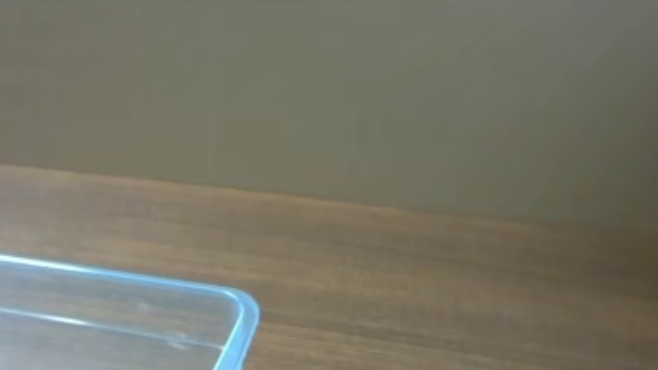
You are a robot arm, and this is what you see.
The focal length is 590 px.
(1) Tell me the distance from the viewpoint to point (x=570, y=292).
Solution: 19.6 inches.
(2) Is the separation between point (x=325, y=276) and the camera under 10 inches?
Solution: No.
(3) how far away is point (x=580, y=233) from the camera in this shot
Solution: 23.8 inches.
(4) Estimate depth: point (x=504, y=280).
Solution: 20.1 inches.
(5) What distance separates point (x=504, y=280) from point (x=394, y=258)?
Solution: 3.9 inches.
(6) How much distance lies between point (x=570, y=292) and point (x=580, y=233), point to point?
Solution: 5.0 inches.
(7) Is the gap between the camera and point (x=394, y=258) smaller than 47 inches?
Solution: Yes.
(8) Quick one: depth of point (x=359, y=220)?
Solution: 23.7 inches.
